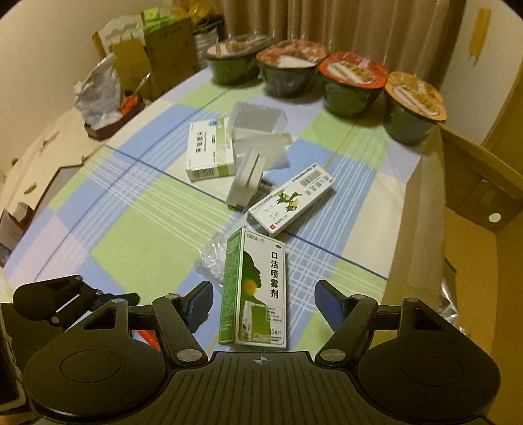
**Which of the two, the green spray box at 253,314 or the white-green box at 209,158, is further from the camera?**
the white-green box

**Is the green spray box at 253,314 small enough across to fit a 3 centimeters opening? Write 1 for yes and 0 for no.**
0

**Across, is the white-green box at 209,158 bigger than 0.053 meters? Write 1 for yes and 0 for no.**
1

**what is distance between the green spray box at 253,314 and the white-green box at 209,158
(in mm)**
about 223 millimeters

